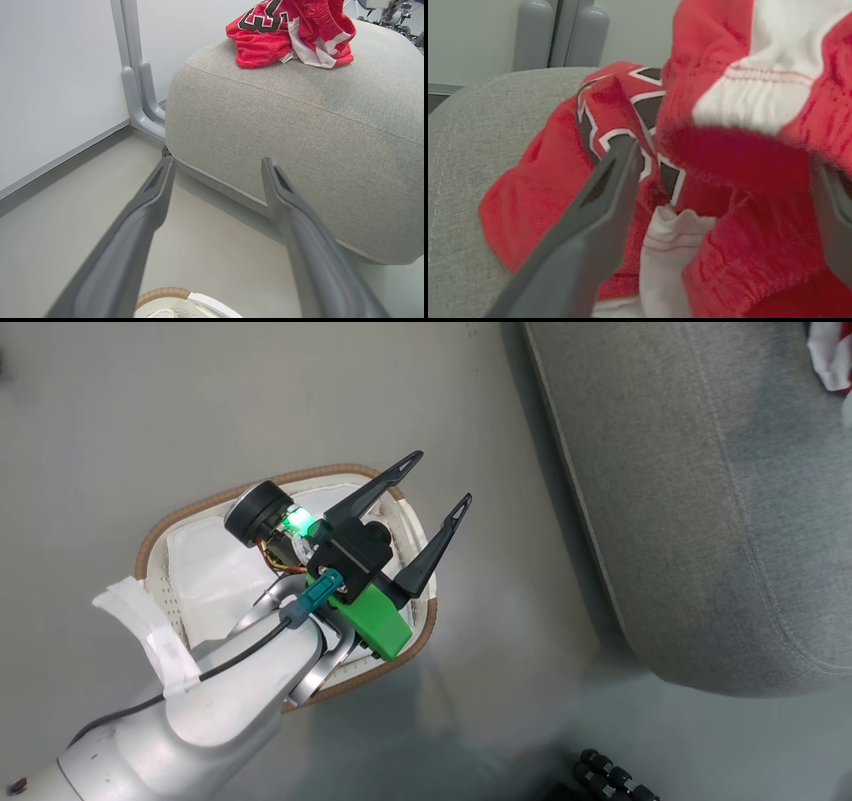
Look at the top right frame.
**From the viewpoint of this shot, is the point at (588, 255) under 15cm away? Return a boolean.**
True

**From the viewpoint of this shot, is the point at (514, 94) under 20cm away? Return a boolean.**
False

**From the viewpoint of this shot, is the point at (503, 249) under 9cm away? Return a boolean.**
False

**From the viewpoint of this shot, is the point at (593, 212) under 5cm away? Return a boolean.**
False

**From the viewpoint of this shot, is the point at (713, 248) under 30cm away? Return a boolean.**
True

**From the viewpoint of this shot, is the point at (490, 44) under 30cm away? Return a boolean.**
False

